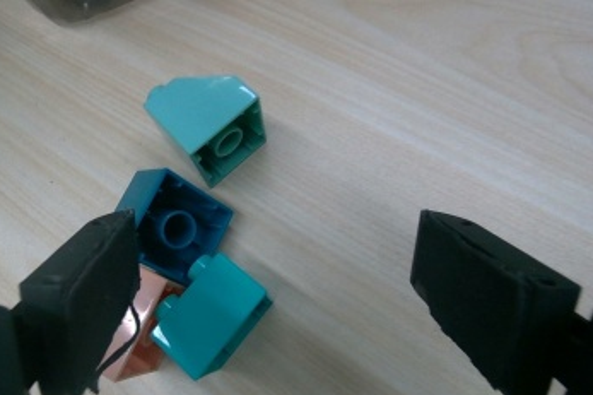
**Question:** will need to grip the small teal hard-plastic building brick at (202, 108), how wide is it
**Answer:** I'd estimate 3.1 cm.

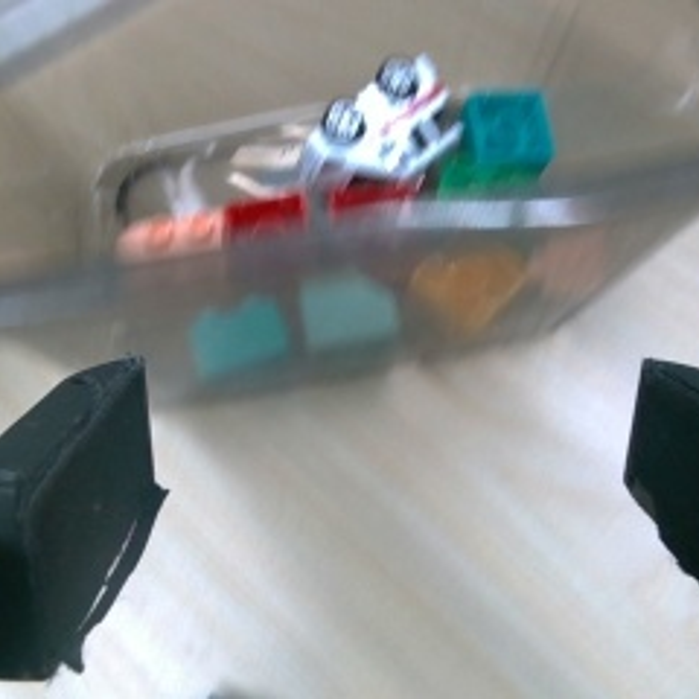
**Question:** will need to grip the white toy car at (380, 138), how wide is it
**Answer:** I'd estimate 3.6 cm.

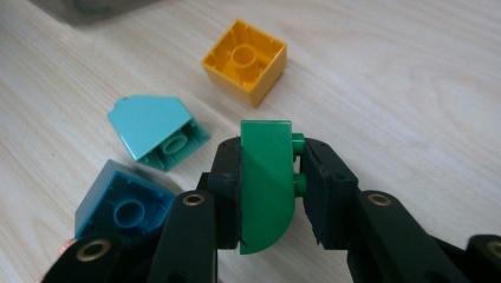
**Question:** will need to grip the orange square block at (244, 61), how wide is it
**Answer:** I'd estimate 3.5 cm.

